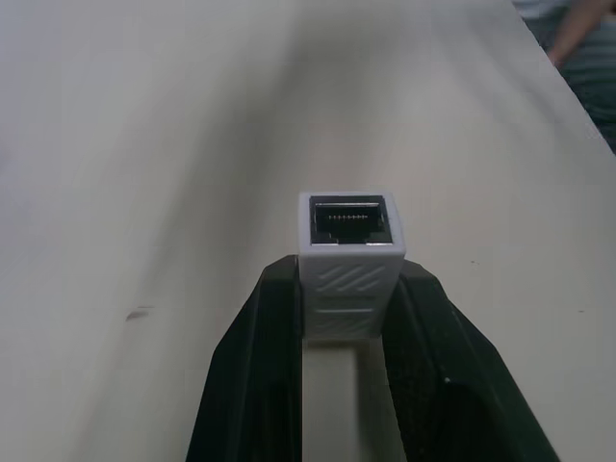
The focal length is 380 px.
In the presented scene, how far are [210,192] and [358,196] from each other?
0.231 feet

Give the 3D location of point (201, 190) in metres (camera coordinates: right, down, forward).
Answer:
(-0.038, -0.015, 0.136)

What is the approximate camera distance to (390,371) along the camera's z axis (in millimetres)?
80

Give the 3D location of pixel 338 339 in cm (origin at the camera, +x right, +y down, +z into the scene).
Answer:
(0.7, 2.6, 9.3)

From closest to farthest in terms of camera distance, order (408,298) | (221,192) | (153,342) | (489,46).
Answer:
(408,298)
(153,342)
(221,192)
(489,46)

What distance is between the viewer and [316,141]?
153mm

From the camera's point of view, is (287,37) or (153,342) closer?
(153,342)

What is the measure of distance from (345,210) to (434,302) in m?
0.025

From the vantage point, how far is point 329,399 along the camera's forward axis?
88mm

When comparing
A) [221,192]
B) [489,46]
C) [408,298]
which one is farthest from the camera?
[489,46]

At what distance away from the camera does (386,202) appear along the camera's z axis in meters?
0.080

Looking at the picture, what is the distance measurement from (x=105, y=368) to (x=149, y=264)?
0.105ft

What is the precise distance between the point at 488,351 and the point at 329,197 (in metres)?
0.041

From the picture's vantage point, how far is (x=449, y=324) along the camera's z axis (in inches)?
2.62

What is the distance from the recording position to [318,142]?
0.152 m

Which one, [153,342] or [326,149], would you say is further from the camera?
[326,149]

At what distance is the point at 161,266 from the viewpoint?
115 millimetres

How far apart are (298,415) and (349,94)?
14.7 cm

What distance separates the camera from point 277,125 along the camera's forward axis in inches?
6.28

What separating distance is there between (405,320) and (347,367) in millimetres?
28

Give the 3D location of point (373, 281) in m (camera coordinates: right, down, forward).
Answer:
(0.014, 0.010, 0.078)

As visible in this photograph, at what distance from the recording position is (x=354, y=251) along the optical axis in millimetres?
74
